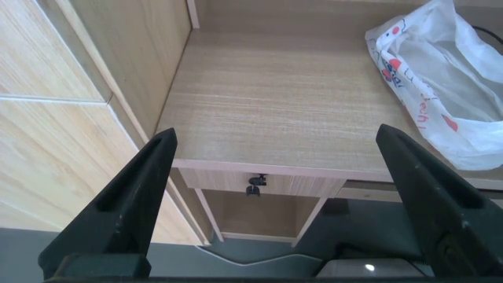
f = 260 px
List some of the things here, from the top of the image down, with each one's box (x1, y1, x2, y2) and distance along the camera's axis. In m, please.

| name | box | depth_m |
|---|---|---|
| white plastic bag | [365, 0, 503, 170] | 0.474 |
| wooden cabinet | [0, 0, 434, 245] | 0.437 |

